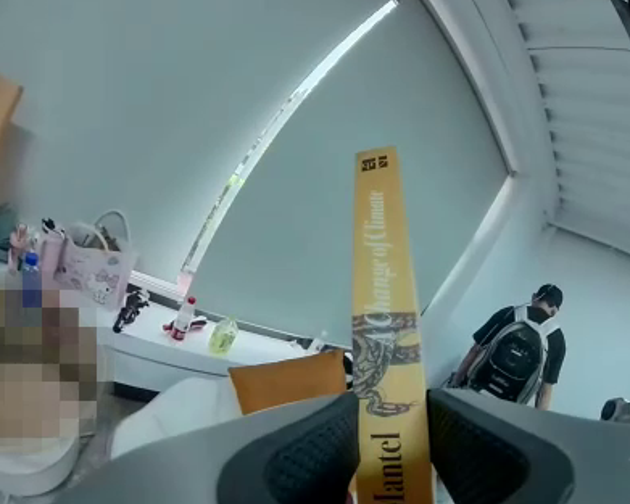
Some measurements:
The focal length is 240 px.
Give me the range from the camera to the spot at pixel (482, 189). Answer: The camera is 1.723 m from the spot at pixel (482, 189).
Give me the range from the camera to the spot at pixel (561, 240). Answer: The camera is 1.921 m from the spot at pixel (561, 240).
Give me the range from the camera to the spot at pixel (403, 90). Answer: The camera is 1.201 m from the spot at pixel (403, 90).
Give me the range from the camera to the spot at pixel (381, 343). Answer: The camera is 0.097 m from the spot at pixel (381, 343).
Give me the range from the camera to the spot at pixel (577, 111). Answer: The camera is 1.036 m from the spot at pixel (577, 111).
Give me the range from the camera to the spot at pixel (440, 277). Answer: The camera is 1.878 m from the spot at pixel (440, 277).
